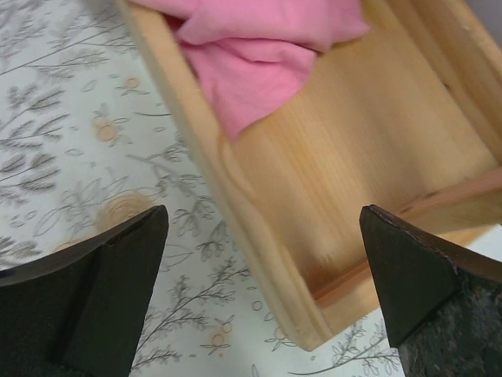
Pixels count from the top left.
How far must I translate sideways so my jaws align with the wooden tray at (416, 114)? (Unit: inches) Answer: right 4.9 inches
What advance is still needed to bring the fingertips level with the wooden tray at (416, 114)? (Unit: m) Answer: 0.137 metres
